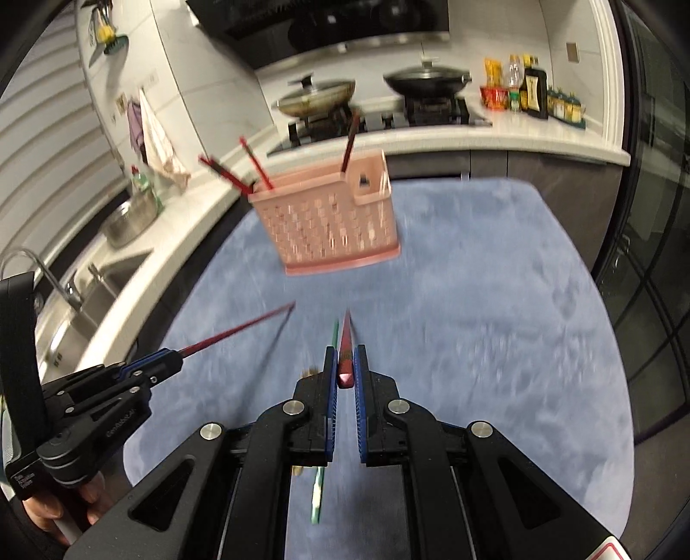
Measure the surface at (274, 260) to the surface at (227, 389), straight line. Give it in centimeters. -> 24.5
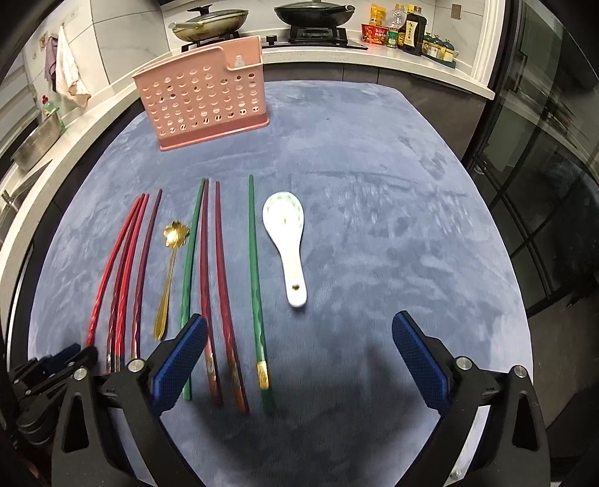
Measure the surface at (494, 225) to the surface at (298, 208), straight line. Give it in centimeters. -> 25.3
